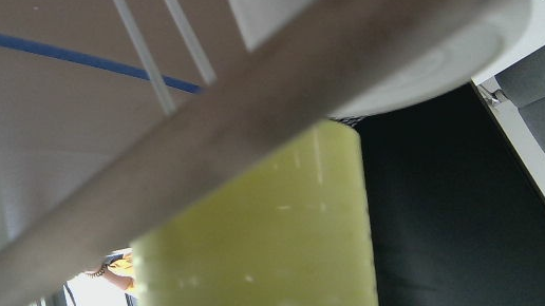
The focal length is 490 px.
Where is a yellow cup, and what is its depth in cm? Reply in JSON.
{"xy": [263, 269], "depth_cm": 10.5}
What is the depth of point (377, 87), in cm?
6.5
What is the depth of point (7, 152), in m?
0.389
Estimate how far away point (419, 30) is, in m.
0.061
